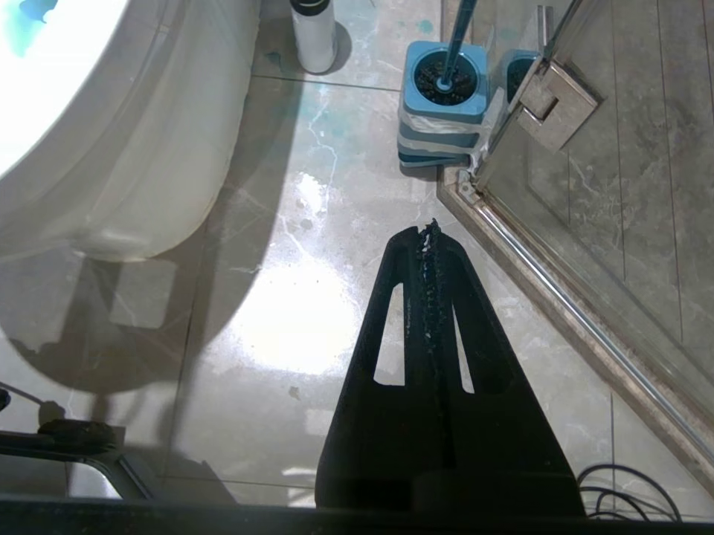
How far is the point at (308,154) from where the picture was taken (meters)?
0.743 meters

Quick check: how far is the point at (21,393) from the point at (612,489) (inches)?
31.7 inches

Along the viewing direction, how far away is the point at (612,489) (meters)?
0.629 meters

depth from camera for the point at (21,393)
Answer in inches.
25.1 inches

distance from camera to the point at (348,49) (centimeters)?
79.4 centimeters

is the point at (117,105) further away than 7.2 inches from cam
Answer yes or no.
yes

